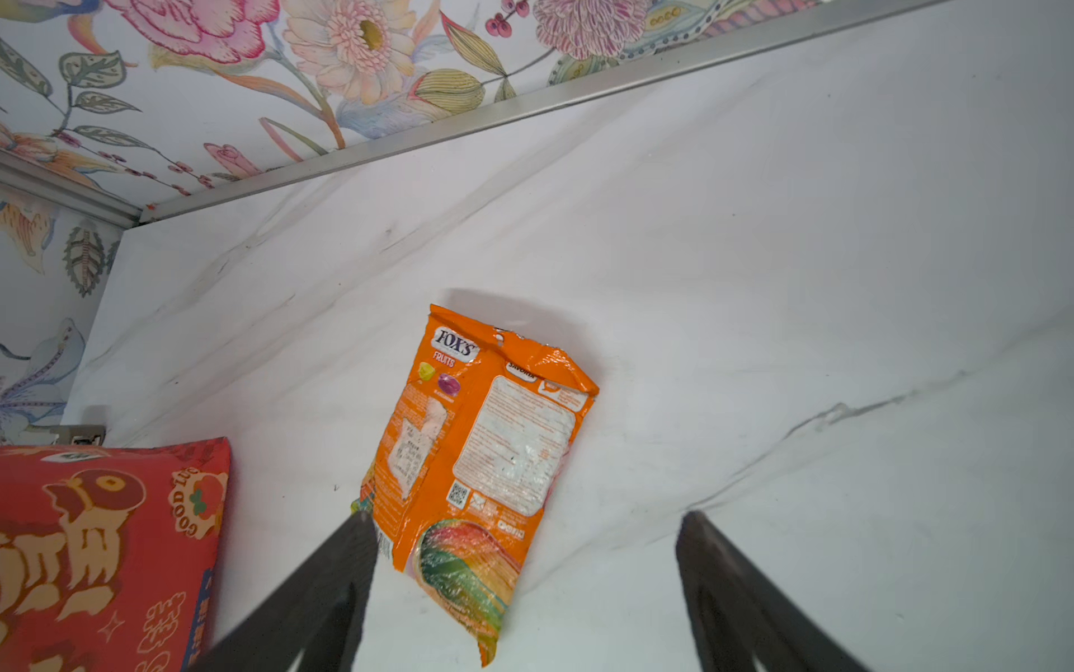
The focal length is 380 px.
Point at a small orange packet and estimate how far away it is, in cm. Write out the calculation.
Location: (498, 397)
Edges: (377, 451), (542, 516)
Size in the image = sqrt((542 - 377)^2 + (516 - 451)^2) = 177 px
Physical size ≈ 11.7 cm
Depth = focal length * physical size / size in the image = 380 * 11.7 / 177 = 25.1 cm
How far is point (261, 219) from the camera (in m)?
0.415
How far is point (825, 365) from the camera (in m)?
0.196
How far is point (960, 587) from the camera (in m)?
0.159
